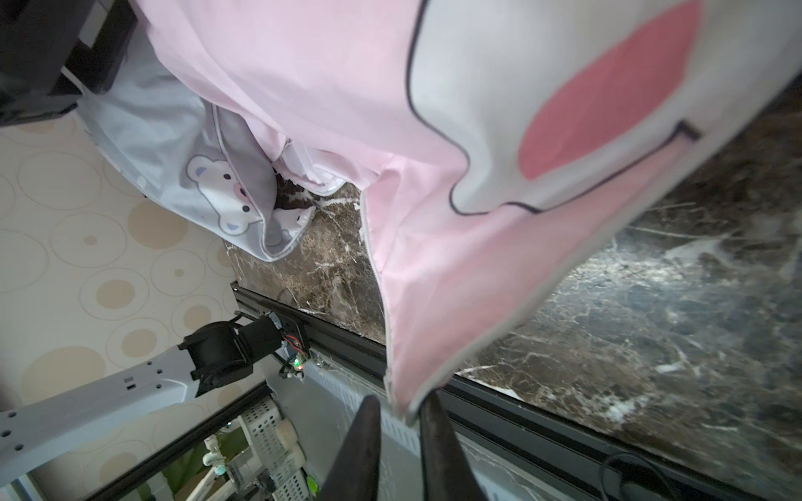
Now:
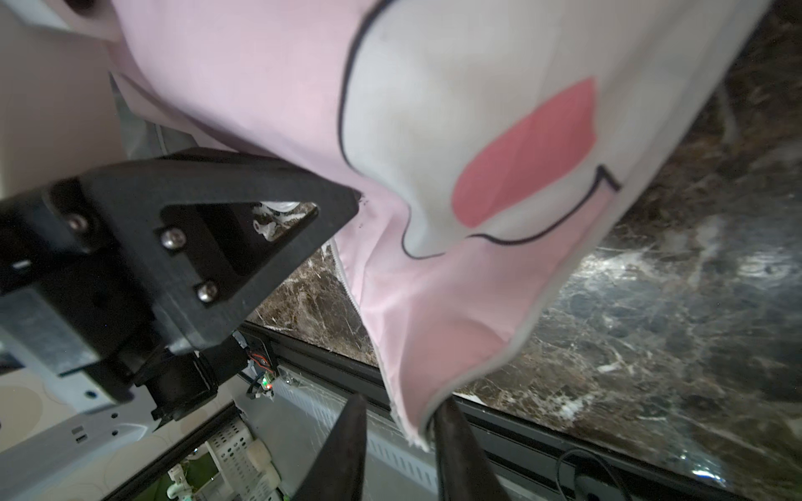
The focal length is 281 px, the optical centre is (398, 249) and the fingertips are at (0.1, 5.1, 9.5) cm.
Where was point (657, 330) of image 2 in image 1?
[734, 328]
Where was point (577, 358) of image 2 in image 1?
[631, 356]
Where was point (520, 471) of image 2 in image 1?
[557, 473]
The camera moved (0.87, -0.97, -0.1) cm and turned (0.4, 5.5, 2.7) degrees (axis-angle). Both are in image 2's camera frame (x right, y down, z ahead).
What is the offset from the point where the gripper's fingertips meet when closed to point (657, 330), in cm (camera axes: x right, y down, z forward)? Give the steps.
Same point in image 1: (734, 328)
Lens distortion: small
With the camera's turn undone = (734, 328) rotated by (-0.4, -5.5, -2.7) degrees = (678, 308)
Shift in y = 308 - 330 = -22 px
Pixels from centre = 308 - 249 = 59 px
Depth = (focal length * move down - pixels from centre * move ahead) / shift = (281 * (-0.97) - 59 * (-0.1)) / (-22) = (-272.57 - (-5.9)) / (-22) = -266.67 / (-22) = 12.1 cm
Right of the camera ≈ 11.2 cm
Down from the camera ≈ 3.3 cm
From the fingertips = (right, down, depth) - fingertips = (11.2, 3.3, 12.1) - (0.1, 5.1, 9.5) = (11.1, -1.8, 2.6) cm
If I closed now, would that point be between the fingertips? no
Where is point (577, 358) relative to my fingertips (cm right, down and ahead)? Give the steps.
Same point in image 1: (631, 356)
Lens distortion: small
With the camera's turn undone = (631, 356) rotated by (-0.4, -5.5, -2.7) degrees = (594, 341)
Shift in x = 594 - 577 = 17 px
Pixels from centre = 594 - 398 = 196 px
Depth = (focal length * move right - pixels from centre * move ahead) / shift = (281 * 0.87 - 196 * (-0.1)) / 17 = (244.47 - (-19.6)) / 17 = 264.07 / 17 = 15.5 cm
Right of the camera ≈ 9.9 cm
Down from the camera ≈ 5.6 cm
From the fingertips = (right, down, depth) - fingertips = (9.9, 5.6, 15.5) - (0.1, 5.1, 9.5) = (9.8, 0.5, 6.0) cm
If I closed now, would that point be between the fingertips? no
